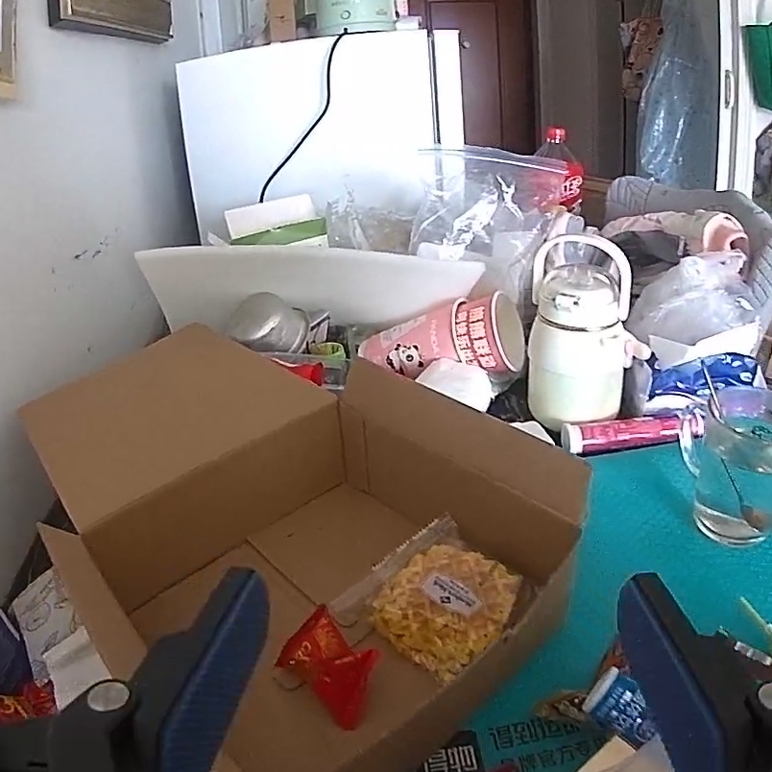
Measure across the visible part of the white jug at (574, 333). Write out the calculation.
True size: about 9.3 cm
Opposite edges: (531, 333), (628, 333)
Size in the image = 628 - 531 = 97 px
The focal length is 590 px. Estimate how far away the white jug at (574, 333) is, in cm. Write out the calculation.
Distance from the camera = focal length * true size / size in the image = 590 * 9.3 / 97 = 56.6 cm
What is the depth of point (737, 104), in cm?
157.9
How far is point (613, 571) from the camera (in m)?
0.420
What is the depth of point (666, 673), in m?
0.086
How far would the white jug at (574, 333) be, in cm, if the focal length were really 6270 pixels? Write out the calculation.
Distance from the camera = focal length * true size / size in the image = 6270 * 9.3 / 97 = 601.1 cm
